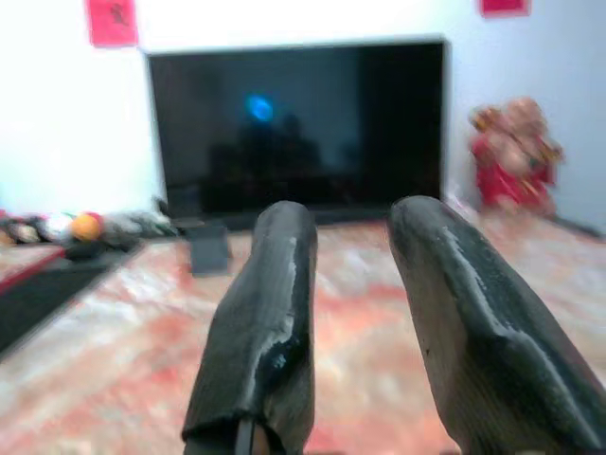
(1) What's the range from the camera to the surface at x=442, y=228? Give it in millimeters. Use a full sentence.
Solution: The depth of the surface at x=442, y=228 is 76 mm.
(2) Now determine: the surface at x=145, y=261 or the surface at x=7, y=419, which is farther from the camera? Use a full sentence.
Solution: Looking at the surface at x=145, y=261 and the surface at x=7, y=419, the one further back is the surface at x=145, y=261.
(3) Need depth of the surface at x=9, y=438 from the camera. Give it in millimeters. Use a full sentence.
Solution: The distance from the camera to the surface at x=9, y=438 is 289 mm.
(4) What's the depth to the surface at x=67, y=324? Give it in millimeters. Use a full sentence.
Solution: The surface at x=67, y=324 has a depth from the camera of 470 mm.
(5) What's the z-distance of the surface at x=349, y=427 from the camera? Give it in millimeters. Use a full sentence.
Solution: The camera sees the surface at x=349, y=427 at a depth of 280 mm.
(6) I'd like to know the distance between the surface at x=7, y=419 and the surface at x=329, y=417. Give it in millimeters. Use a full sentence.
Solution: In the real scene, the surface at x=7, y=419 and the surface at x=329, y=417 are separated by 262 mm, point to point.
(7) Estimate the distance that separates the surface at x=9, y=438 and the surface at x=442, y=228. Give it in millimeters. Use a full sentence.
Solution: The segment joining the surface at x=9, y=438 and the surface at x=442, y=228 has a length of 367 mm.
